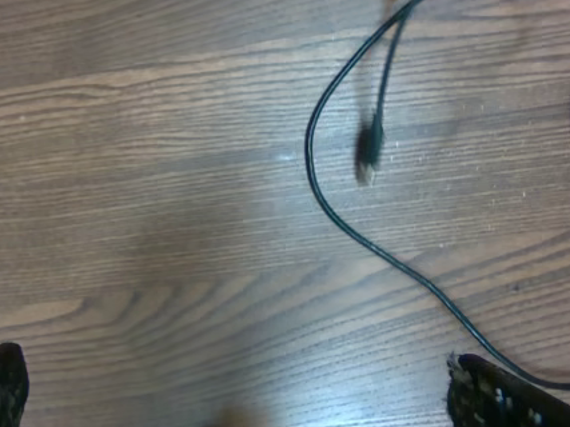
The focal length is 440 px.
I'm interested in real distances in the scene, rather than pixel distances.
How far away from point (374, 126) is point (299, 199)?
74 millimetres

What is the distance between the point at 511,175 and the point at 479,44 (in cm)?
9.6

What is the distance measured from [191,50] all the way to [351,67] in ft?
0.377

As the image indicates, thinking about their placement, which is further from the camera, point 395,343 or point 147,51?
point 395,343

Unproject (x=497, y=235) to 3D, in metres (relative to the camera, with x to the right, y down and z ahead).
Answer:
(0.153, 0.016, 0.329)

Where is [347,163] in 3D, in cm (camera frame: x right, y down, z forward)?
(4.4, -3.6, 31.9)

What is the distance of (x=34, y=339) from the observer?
0.312 metres

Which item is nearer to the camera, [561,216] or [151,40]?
[151,40]

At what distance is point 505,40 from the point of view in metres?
0.321

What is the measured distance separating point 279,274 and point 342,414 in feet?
0.385

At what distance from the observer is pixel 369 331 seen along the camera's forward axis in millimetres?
328

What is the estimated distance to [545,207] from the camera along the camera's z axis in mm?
330

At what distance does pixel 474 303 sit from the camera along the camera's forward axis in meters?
0.331

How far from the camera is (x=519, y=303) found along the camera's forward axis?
33.3 cm

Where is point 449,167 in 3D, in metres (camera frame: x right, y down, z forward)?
(0.117, -0.033, 0.324)

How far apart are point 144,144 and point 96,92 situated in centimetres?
5.2

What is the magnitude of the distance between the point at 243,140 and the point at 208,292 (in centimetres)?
11.5

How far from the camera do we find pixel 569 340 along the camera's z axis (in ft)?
1.104

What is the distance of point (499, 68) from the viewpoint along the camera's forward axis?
0.322m

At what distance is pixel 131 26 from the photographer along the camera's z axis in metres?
0.304
